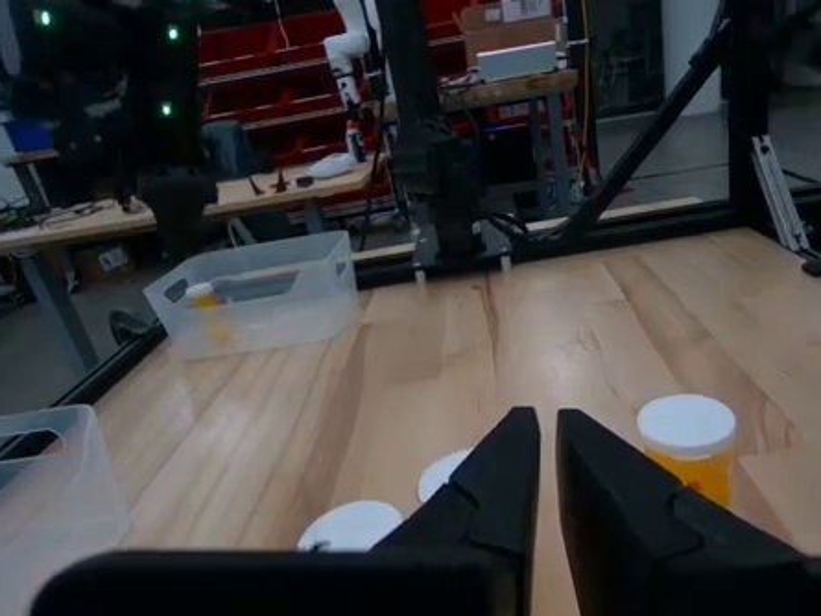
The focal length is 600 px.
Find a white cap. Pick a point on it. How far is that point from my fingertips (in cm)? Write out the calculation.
Where the fingertips would meet: at (556, 442), depth ≈ 11.0 cm
White cap: at (687, 423), depth ≈ 28.7 cm
Forward = object depth − fingertip depth = 28.7 − 11.0 = 17.7 cm
Right of the fingertips ≈ 7.9 cm
Down from the fingertips ≈ 2.2 cm
Straight-line distance = √(forward² + right² + down²) = √(17.7² + 7.9² + 2.2²) = 19.5 cm
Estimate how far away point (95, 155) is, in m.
0.463
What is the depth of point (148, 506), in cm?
39.6
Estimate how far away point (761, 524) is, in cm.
30.7
